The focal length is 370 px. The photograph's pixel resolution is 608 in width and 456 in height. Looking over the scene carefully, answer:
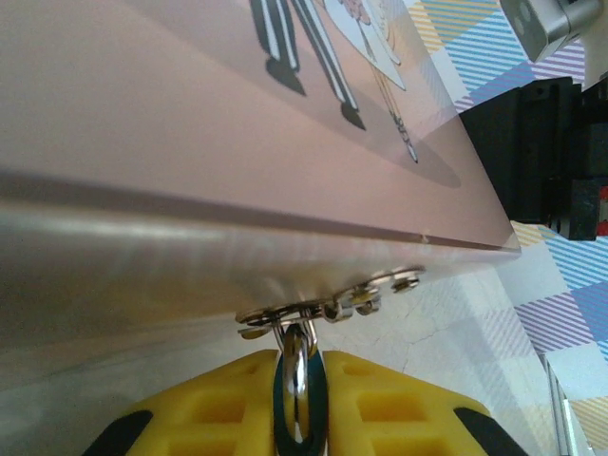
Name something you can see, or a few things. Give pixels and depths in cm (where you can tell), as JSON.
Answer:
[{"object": "hasp", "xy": [332, 308]}, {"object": "small bluish padlock", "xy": [320, 411], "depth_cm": 7.0}]

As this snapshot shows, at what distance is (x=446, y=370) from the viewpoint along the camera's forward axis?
263 millimetres

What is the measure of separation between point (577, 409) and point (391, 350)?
1.988ft

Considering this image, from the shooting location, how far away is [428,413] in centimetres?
6.2

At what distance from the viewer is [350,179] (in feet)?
0.206

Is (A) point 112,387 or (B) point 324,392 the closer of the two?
(B) point 324,392

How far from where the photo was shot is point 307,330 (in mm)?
76

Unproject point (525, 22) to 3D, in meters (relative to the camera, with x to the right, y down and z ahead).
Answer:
(0.113, -0.103, 0.183)

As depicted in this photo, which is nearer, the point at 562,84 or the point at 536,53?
the point at 562,84

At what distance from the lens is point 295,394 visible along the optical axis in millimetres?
68

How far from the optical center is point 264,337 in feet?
0.453

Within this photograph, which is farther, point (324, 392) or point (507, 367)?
point (507, 367)

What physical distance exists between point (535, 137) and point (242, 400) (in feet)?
0.555

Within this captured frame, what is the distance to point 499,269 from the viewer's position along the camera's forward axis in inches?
24.65

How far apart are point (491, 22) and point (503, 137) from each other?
527mm

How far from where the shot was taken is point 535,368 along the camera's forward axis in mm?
511

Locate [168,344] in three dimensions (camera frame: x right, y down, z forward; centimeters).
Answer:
(-3.8, 3.3, 10.8)

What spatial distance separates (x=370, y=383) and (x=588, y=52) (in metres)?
0.183
